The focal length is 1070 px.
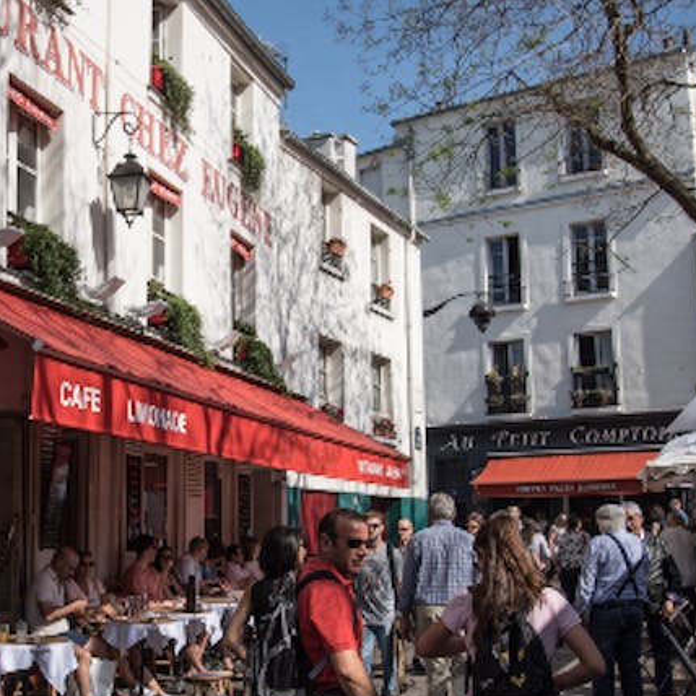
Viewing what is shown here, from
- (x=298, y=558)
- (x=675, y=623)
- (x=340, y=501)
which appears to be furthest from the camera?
(x=340, y=501)

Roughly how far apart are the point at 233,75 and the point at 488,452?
15695 mm

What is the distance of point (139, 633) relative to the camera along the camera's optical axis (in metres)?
8.52

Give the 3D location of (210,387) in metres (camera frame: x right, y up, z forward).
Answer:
(-1.43, -0.41, 10.98)

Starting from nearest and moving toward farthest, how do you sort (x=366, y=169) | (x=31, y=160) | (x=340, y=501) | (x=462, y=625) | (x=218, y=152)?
(x=462, y=625) → (x=31, y=160) → (x=218, y=152) → (x=340, y=501) → (x=366, y=169)

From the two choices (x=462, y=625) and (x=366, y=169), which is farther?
(x=366, y=169)

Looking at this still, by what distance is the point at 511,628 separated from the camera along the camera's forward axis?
153 inches

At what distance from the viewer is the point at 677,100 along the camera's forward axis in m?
26.0

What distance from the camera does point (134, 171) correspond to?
10.7 m

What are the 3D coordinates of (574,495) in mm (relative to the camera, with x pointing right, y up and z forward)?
(5541, -3632, 26866)

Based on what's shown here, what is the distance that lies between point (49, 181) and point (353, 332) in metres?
9.75

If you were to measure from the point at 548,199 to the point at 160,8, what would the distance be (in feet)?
56.9

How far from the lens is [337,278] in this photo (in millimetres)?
19016

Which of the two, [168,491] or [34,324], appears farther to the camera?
[168,491]

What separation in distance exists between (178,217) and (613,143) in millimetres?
5338

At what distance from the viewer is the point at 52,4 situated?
10.4m

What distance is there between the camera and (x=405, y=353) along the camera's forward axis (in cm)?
2205

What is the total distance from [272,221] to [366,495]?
6.25 meters

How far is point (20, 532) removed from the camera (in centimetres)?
978

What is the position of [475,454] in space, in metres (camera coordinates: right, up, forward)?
(3.38, -2.86, 28.97)

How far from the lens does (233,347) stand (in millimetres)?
14454

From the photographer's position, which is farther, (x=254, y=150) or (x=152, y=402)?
(x=254, y=150)

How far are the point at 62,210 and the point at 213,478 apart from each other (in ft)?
18.0
